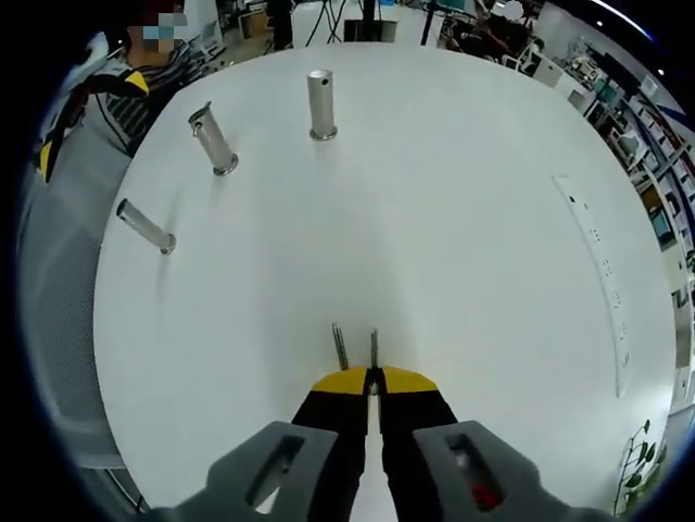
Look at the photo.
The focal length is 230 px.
Depth-wise, point x=227, y=185 or point x=367, y=325: which comes first? -> point x=367, y=325
Estimate depth: point x=315, y=264. Answer in cm. No need to be exact. -> 14
Give me the depth of point x=175, y=189. Answer in cm. No need to be exact. -> 16
